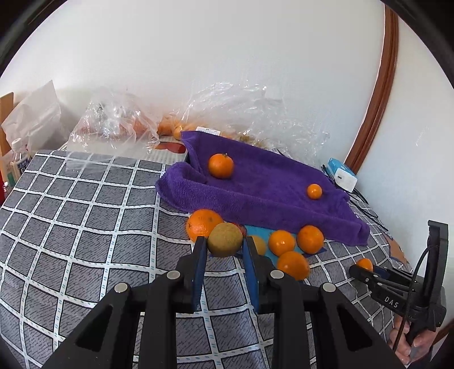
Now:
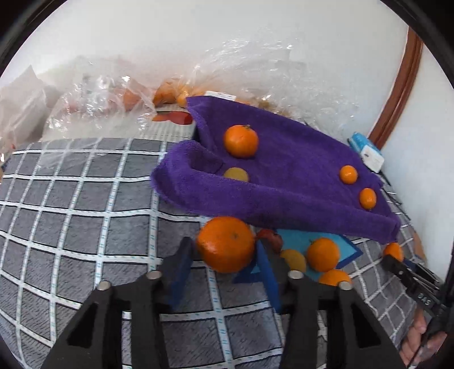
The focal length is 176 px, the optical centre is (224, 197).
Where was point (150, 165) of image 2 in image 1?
[154, 179]
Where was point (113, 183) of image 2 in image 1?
[126, 188]
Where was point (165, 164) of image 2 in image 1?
[165, 176]
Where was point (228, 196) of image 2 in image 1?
[207, 198]
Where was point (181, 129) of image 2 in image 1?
[176, 156]
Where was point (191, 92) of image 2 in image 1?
[184, 127]
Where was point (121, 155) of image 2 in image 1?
[132, 170]
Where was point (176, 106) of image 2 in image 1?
[172, 138]
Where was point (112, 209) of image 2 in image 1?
[126, 204]
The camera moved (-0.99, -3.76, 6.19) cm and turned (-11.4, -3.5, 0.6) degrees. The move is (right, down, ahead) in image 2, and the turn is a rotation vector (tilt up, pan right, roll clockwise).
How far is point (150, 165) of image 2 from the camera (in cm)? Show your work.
Same point in image 1: (154, 179)
Lens distortion: too large to triangulate
Depth ≈ 16.3 cm
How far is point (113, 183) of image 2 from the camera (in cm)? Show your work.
Same point in image 1: (126, 188)
Lens distortion: too large to triangulate
Depth ≈ 14.0 cm
